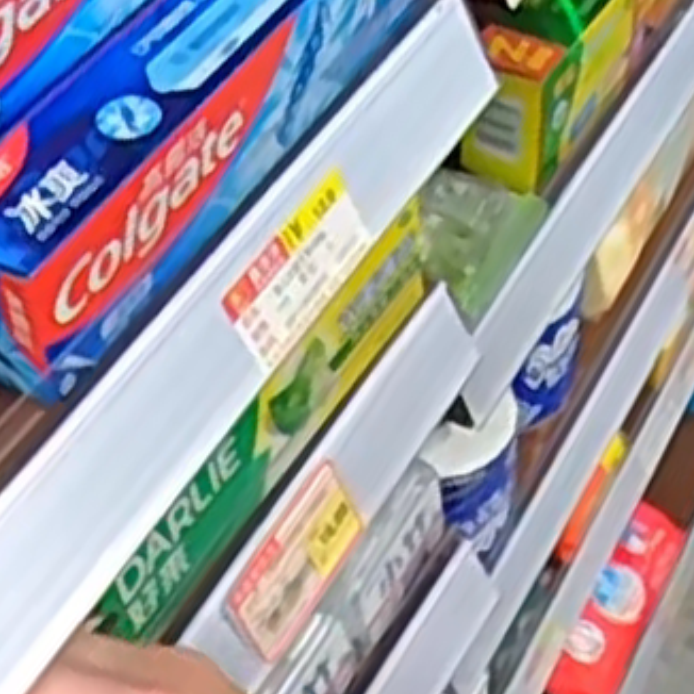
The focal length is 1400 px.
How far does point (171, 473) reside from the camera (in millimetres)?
400

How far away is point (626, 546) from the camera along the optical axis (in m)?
1.644

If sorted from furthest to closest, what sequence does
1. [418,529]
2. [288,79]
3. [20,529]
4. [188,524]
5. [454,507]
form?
[454,507], [418,529], [188,524], [288,79], [20,529]

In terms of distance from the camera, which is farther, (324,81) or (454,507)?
(454,507)

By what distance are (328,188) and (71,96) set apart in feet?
0.292

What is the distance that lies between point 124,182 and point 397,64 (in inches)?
6.22

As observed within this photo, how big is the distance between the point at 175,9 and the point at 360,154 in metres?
0.110

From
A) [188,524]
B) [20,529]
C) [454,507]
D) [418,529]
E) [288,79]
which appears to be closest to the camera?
[20,529]

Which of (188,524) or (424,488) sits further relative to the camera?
(424,488)

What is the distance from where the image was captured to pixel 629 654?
5.261 feet

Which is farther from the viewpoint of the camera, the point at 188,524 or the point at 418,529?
the point at 418,529

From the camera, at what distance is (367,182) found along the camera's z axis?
49.7cm

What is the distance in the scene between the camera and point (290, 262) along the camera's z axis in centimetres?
41.8

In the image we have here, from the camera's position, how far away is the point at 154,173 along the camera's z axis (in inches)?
14.18

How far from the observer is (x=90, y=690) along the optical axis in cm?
36.5

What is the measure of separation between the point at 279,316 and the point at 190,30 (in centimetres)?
8.8

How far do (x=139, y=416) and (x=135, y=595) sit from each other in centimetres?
9.9

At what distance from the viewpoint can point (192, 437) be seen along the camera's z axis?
402mm

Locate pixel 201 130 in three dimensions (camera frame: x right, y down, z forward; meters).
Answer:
(-0.039, -0.058, 0.372)

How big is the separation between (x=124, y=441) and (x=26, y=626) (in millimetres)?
57

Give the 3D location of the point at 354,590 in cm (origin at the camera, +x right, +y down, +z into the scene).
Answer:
(0.3, 11.2, 65.9)

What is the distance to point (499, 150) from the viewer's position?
2.352 ft

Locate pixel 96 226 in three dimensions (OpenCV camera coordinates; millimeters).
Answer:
(-62, -30, 346)
